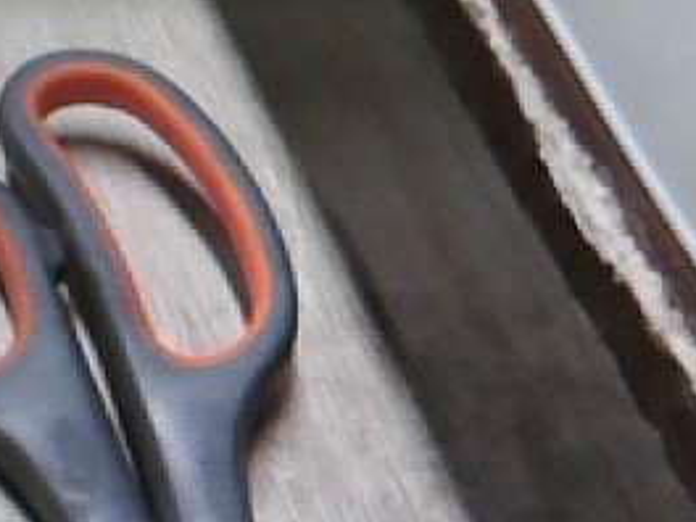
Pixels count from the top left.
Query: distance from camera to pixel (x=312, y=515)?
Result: About 21.2 cm
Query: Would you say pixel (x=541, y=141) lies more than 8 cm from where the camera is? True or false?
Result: True
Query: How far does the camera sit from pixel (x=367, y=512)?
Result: About 21.6 cm
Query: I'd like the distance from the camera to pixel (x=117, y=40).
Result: About 26.9 cm
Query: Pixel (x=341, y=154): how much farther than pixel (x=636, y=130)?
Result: About 11.1 cm
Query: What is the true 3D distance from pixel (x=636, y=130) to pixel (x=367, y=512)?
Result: About 8.9 cm
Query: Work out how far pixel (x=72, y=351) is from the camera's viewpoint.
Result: About 21.0 cm
